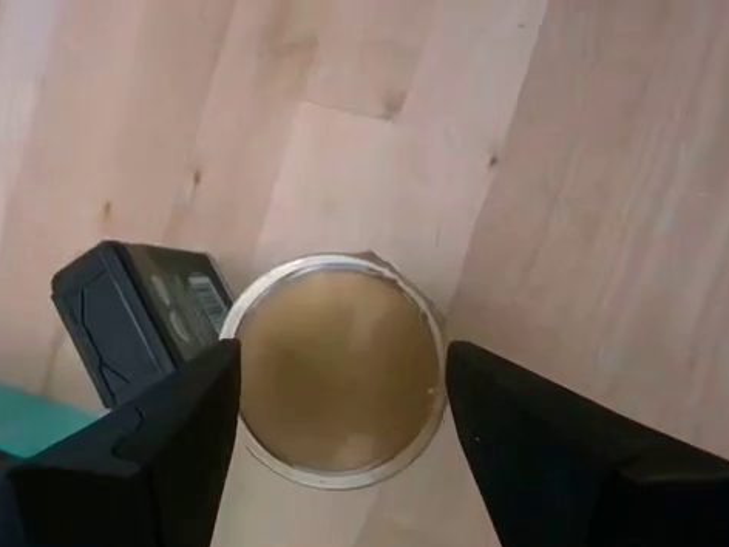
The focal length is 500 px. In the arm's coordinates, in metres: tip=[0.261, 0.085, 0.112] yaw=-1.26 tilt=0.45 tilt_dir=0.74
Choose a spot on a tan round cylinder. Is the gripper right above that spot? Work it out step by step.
Tan round cylinder: at (339, 371)
Spot straight below the gripper: (350, 364)
Offset right in the picture ≈ -0.003 m
Offset up in the picture ≈ -0.001 m
Picture right, in the arm's axes = (cos(yaw), sin(yaw)) = (cos(-1.26), sin(-1.26)) = (0.306, -0.952)
Picture up, in the arm's axes = (-sin(yaw), cos(yaw)) = (0.952, 0.306)
Move = offset right × picture right + offset up × picture up = -0.003 × (0.306, -0.952) + (-0.001) × (0.952, 0.306) = (-0.002, 0.003) m
New position = tip + move = (0.261, 0.085) + (-0.002, 0.003) = (0.259, 0.088) m
Length of the move = √((-0.002)² + 0.003²) = 0.004 m
Lined up (within 0.02 m)? 0.004 < 0.02, so yes
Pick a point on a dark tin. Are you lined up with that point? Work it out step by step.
Dark tin: at (135, 315)
Spot straight below the gripper: (350, 364)
Offset right in the picture ≈ -0.073 m
Offset up in the picture ≈ 0.012 m
Picture right, in the arm's axes = (cos(yaw), sin(yaw)) = (cos(-1.26), sin(-1.26)) = (0.306, -0.952)
Picture up, in the arm's axes = (-sin(yaw), cos(yaw)) = (0.952, 0.306)
Move = offset right × picture right + offset up × picture up = -0.073 × (0.306, -0.952) + 0.012 × (0.952, 0.306) = (-0.011, 0.073) m
New position = tip + move = (0.261, 0.085) + (-0.011, 0.073) = (0.250, 0.158) m
Length of the move = √((-0.011)² + 0.073²) = 0.074 m
Lined up (within 0.02 m)? 0.074 ≥ 0.02, so no
